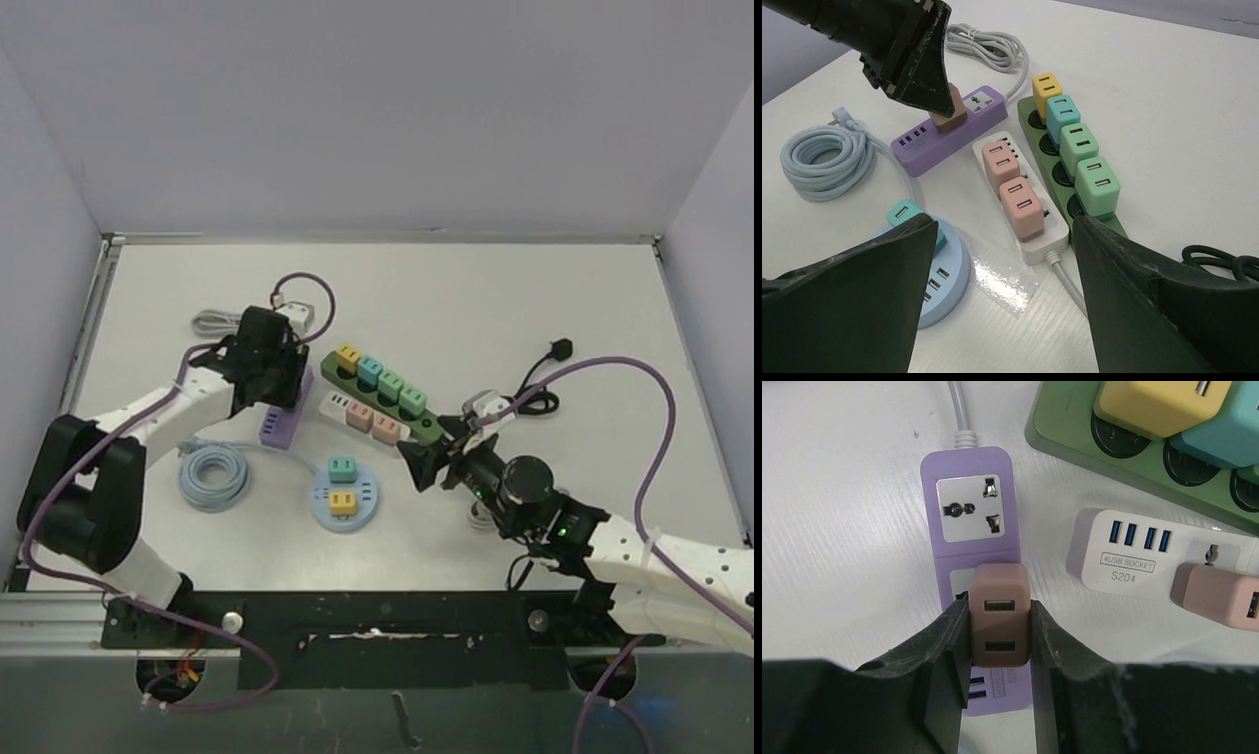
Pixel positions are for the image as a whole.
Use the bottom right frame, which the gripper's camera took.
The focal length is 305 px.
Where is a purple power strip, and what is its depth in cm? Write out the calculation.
Location: (965, 481)
Edge pixels: (930, 532), (1017, 519)
Span in the image = √((1017 - 930)² + (532 - 519)²) = 88 px
Actual span ≈ 4.8 cm
Distance = focal length × actual span / span in the image = 305 × 4.8 / 88 = 16.6 cm
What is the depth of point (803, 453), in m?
0.178
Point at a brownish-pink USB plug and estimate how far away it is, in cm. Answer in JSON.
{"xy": [1000, 622], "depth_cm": 12.4}
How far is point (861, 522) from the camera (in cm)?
18.9
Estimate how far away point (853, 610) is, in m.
0.200
